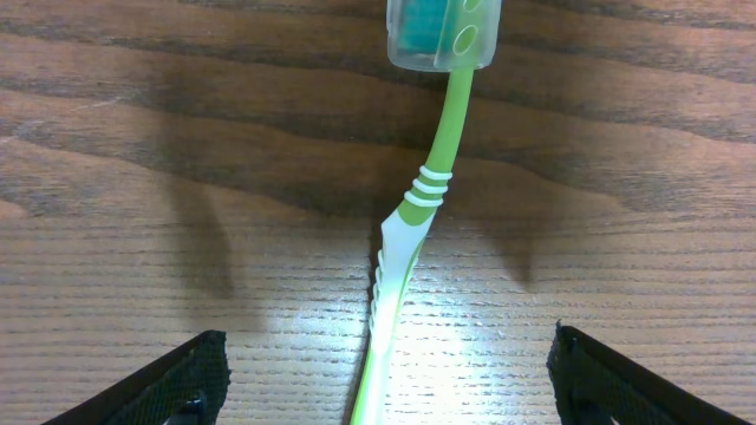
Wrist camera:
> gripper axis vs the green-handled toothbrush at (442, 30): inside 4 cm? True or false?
False
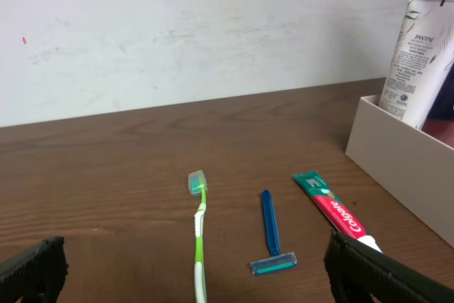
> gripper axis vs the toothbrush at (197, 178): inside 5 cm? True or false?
False
